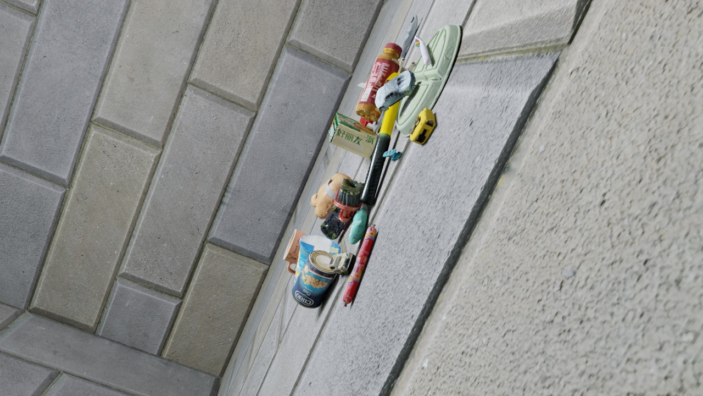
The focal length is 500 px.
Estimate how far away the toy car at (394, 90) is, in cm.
98.8
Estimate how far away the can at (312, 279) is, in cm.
111.3
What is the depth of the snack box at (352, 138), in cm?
136.8
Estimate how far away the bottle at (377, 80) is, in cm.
112.5
